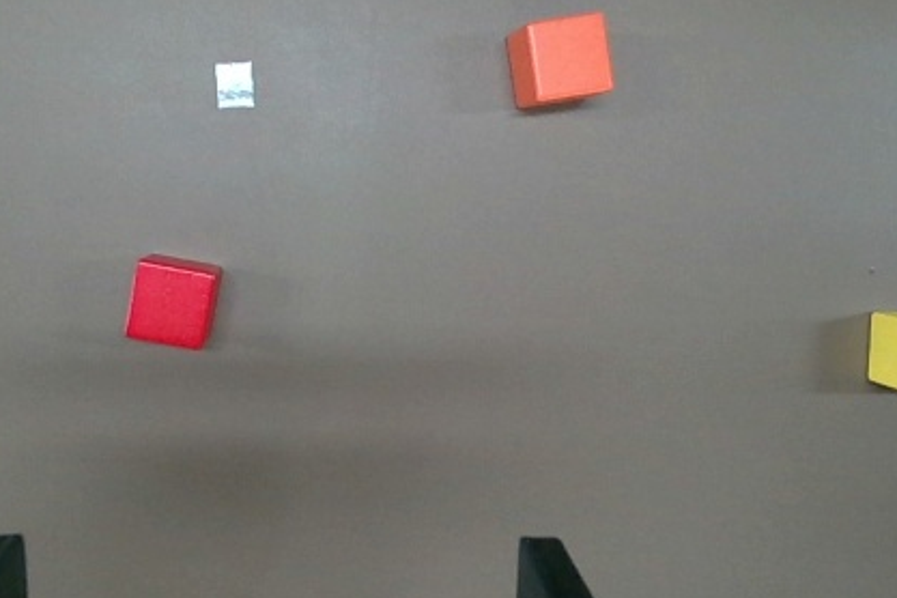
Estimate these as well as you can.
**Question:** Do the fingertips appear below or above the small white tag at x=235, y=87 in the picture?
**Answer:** below

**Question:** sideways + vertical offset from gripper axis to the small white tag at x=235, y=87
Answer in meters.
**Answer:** left: 0.051 m, up: 0.130 m

